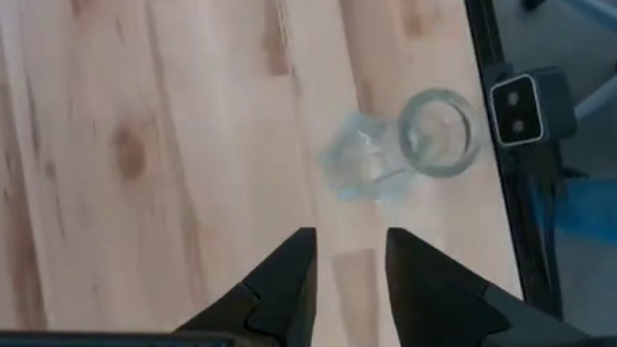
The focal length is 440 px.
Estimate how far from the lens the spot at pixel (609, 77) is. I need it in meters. 1.143
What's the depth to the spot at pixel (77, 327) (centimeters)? 27.3
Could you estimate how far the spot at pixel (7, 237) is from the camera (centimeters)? 27.1
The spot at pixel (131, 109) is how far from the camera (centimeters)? 28.5
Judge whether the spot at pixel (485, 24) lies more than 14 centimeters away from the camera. yes
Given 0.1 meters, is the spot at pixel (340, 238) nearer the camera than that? no
